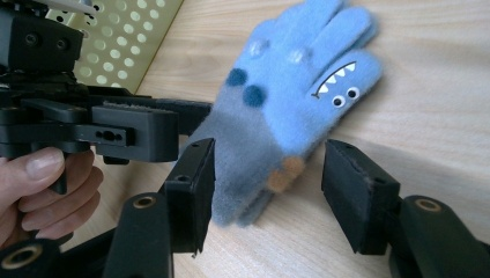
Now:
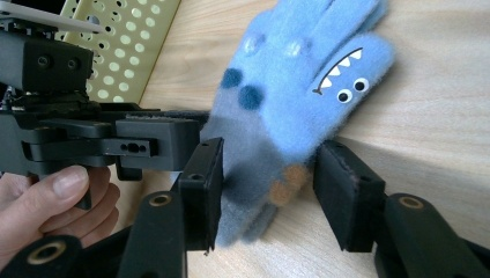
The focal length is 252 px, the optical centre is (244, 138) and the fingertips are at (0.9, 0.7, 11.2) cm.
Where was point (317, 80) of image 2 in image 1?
[315, 86]
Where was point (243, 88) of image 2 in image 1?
[248, 87]
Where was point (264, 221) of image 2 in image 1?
[258, 207]
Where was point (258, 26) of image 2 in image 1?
[263, 32]
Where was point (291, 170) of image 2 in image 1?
[289, 161]
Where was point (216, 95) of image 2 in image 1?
[220, 91]
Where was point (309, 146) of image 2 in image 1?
[306, 141]
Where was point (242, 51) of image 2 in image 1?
[247, 54]
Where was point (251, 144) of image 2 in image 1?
[252, 137]
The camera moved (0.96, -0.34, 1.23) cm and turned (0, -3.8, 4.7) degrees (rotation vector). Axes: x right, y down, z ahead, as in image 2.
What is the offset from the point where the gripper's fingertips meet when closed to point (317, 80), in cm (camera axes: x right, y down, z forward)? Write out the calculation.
In image 1: (315, 86)
Lens distortion: small
Corrected for the turn = (315, 86) rotated by (0, 3.8, -4.7) degrees = (329, 78)
Shift in x = 329 - 317 = 12 px
Pixels from centre = 329 - 244 = 85 px
Depth = (focal length * move right - pixels from centre * move ahead) / shift = (252 * 0.96 - 85 * 1.23) / 12 = (241.92 - 104.55) / 12 = 137.37 / 12 = 11.4 cm
Right of the camera = (x - centre x) * depth / focal length = (317 - 244) * 11.4 / 252 = 3.3 cm
Down from the camera = (y - centre y) * depth / focal length = (80 - 138) * 11.4 / 252 = -2.6 cm
Offset = (right, down, depth) - fingertips = (3.3, -2.6, 11.4) - (0.9, 0.7, 11.2) = (2.4, -3.3, 0.2) cm
Between the fingers? no
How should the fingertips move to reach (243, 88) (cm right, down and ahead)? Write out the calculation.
In image 1: (248, 87)
Lens distortion: small
Corrected for the turn = (248, 87) rotated by (0, 3.8, -4.7) degrees = (261, 86)
Shift in x = 261 - 243 = 18 px
Pixels from centre = 261 - 244 = 17 px
Depth = (focal length * move right - pixels from centre * move ahead) / shift = (252 * 0.96 - 17 * 1.23) / 18 = (241.92 - 20.91) / 18 = 221.01 / 18 = 12.3 cm
Right of the camera = (x - centre x) * depth / focal length = (243 - 244) * 12.3 / 252 = 0.0 cm
Down from the camera = (y - centre y) * depth / focal length = (88 - 138) * 12.3 / 252 = -2.4 cm
Offset = (right, down, depth) - fingertips = (0.0, -2.4, 12.3) - (0.9, 0.7, 11.2) = (-0.9, -3.1, 1.1) cm
Between the fingers? no
